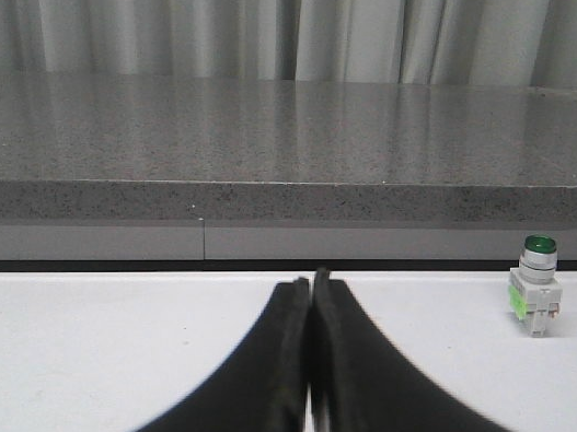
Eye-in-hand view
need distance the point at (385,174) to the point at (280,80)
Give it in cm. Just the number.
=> 64.3
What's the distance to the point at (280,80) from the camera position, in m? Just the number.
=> 1.127
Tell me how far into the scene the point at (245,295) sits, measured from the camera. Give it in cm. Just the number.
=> 50.8
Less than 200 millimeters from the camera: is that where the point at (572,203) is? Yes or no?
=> no
